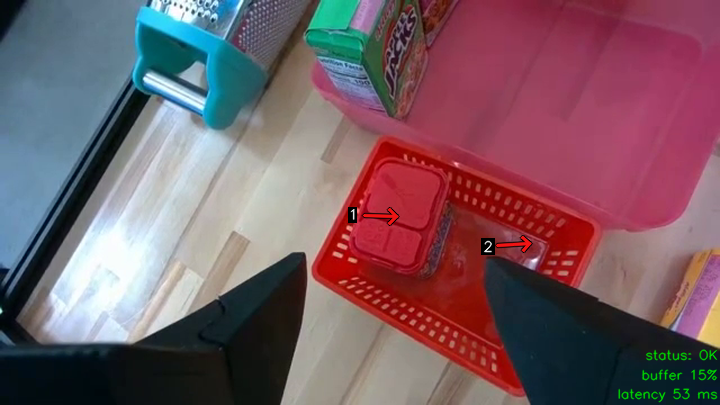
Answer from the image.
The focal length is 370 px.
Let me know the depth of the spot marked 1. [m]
0.215
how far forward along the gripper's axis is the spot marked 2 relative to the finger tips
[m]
0.147
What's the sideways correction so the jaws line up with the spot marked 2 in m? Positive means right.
0.112
